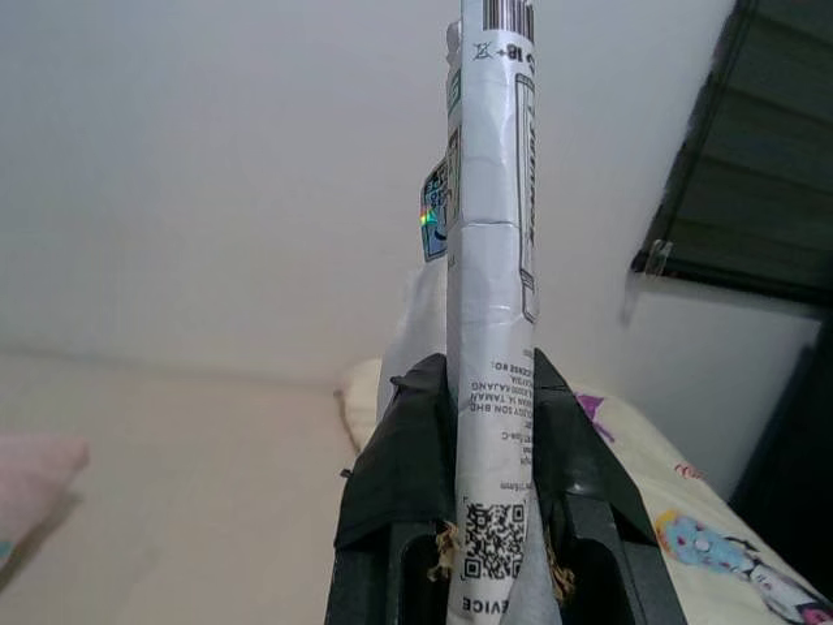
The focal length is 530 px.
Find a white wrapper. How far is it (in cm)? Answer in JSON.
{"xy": [490, 156], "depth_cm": 8.7}
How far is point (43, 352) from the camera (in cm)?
82.7
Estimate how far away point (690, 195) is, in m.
1.02
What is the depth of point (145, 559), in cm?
54.6
